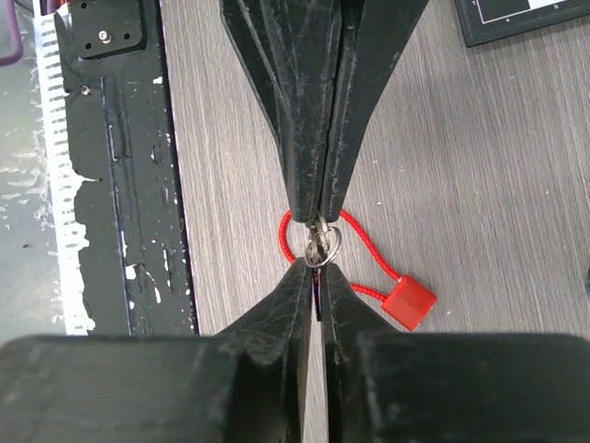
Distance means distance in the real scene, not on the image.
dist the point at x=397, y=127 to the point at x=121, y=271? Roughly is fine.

About 28 centimeters.

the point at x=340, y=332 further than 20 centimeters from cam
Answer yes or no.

No.

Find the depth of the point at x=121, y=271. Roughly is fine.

About 38 centimeters.

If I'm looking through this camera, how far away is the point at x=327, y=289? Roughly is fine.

About 11 centimeters.

